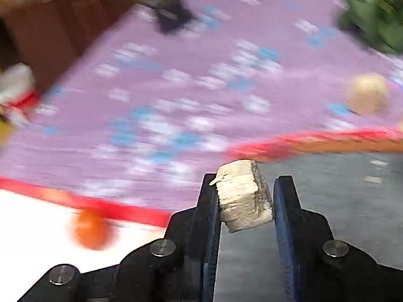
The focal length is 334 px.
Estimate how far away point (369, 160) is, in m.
0.257
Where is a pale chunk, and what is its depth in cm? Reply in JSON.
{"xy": [242, 204], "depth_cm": 10.7}
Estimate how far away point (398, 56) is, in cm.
37.8
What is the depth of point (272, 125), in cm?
32.3
